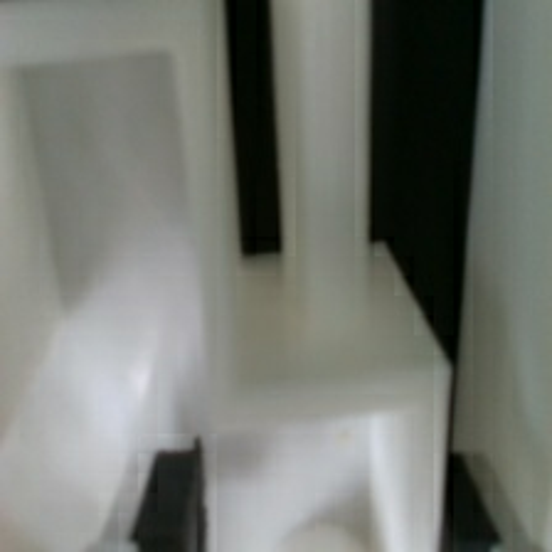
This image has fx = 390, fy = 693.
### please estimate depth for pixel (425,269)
approximately 8.3 centimeters

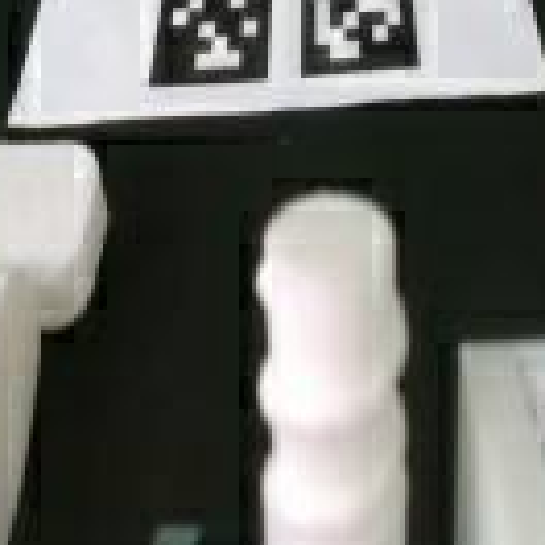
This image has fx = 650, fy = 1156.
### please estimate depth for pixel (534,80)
approximately 24.4 centimeters

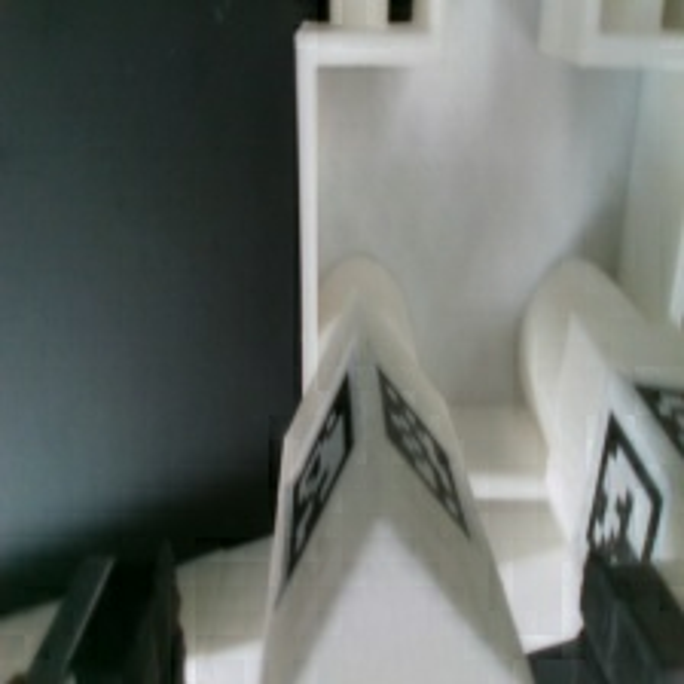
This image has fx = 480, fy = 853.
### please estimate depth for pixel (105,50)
approximately 13.6 centimeters

